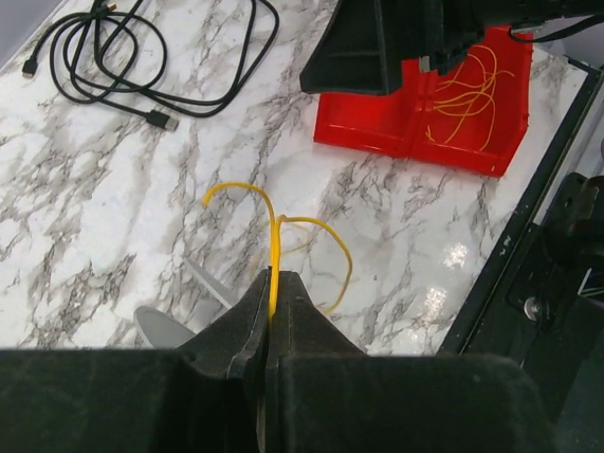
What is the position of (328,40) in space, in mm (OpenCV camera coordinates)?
(17, -119, 266)

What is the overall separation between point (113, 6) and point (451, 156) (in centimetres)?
52.9

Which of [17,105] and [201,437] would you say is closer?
[201,437]

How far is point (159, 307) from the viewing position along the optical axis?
1.660 feet

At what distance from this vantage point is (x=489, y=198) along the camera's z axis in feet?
1.778

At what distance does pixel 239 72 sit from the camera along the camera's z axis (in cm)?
57.8

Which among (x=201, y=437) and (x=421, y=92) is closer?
(x=201, y=437)

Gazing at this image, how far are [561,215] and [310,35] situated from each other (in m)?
0.419

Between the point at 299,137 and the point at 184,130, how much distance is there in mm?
158

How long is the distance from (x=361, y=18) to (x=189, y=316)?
1.275 feet

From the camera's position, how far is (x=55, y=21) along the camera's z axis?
607 millimetres

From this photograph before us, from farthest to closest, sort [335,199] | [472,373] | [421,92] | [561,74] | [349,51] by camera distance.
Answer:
1. [561,74]
2. [335,199]
3. [421,92]
4. [349,51]
5. [472,373]

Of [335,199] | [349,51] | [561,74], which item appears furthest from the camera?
[561,74]

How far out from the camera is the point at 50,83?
1.910ft

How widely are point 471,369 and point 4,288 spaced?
618 mm

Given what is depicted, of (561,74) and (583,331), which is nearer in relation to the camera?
(583,331)

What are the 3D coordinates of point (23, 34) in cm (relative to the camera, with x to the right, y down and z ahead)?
(-40.7, -28.1, 59.6)

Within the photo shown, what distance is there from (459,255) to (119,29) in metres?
0.571

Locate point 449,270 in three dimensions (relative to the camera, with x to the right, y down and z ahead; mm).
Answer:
(184, 55, 519)

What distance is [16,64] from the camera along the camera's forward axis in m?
0.590

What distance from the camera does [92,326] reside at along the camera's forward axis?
50.0 centimetres

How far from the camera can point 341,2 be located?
0.242 m

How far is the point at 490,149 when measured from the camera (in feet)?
1.765
